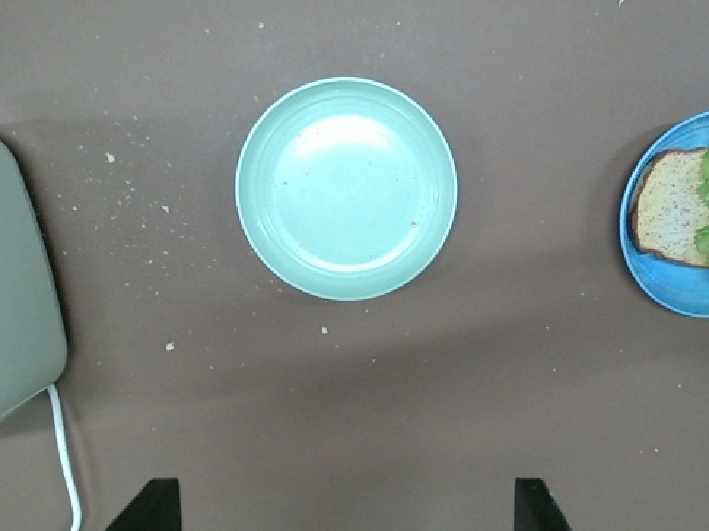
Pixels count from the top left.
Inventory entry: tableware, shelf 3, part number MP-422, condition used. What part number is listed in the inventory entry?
MP-422
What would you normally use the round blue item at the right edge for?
Serving or holding food.
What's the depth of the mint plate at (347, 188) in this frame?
52.6 centimetres
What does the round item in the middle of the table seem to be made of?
It seems to be made of smooth, glossy plastic.
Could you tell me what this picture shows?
A brownish-grey surface scattered with crumbs holds an empty mint-green plate, a blue plate with bread and something green on the right, and a pale green object with a white cord on the left, with two dark gripper tips at the bottom.
